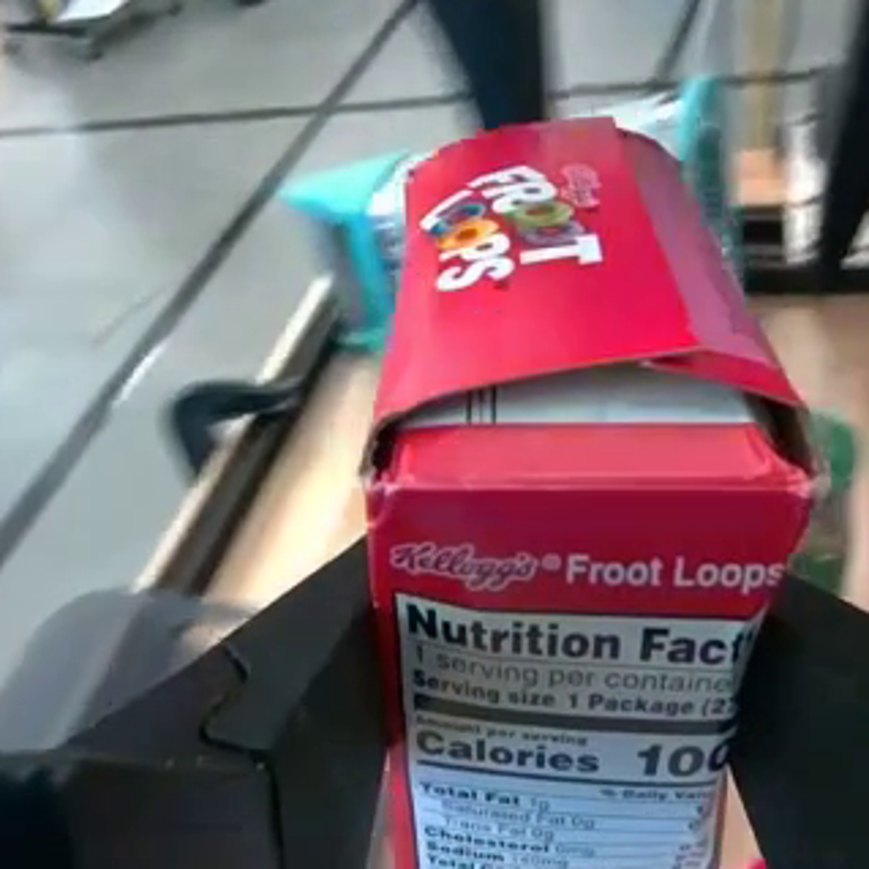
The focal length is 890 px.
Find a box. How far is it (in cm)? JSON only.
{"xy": [589, 467], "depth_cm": 7.3}
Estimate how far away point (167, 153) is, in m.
2.889
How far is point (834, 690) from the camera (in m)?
0.072
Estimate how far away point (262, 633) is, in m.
0.078
